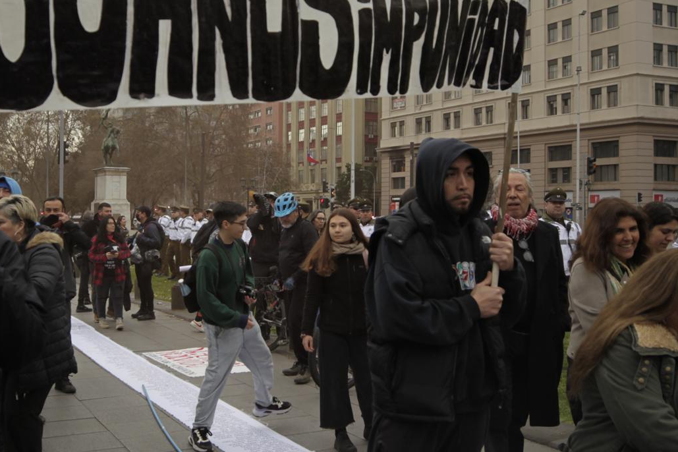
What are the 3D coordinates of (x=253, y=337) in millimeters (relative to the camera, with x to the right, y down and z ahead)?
(-725, 934, 6478)

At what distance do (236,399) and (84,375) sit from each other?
7.18 ft

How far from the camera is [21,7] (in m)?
2.44

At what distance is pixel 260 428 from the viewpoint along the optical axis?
6.52m

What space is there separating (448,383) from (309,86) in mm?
1292

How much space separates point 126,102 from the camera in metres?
2.67

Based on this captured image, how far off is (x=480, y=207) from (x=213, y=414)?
3318 millimetres

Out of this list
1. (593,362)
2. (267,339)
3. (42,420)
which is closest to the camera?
(593,362)

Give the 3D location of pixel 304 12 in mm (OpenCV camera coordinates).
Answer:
(-141, -865, 3101)

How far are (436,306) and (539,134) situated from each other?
60338 mm

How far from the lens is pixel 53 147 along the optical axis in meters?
58.0

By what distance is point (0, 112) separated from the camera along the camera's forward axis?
7.73 feet

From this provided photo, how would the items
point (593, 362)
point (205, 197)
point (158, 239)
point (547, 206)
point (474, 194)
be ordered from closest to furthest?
1. point (593, 362)
2. point (474, 194)
3. point (547, 206)
4. point (158, 239)
5. point (205, 197)

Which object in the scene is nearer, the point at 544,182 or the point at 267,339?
the point at 267,339

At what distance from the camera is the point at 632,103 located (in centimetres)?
5437

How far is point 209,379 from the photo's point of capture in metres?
5.91

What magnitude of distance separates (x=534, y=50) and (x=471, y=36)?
6235 centimetres

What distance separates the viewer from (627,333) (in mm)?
2674

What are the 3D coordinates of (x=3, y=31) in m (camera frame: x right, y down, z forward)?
(-1.09, -0.63, 2.41)

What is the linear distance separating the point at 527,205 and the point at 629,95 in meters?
53.6

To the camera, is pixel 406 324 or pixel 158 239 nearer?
pixel 406 324

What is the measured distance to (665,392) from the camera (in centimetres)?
262

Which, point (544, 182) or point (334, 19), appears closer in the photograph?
point (334, 19)
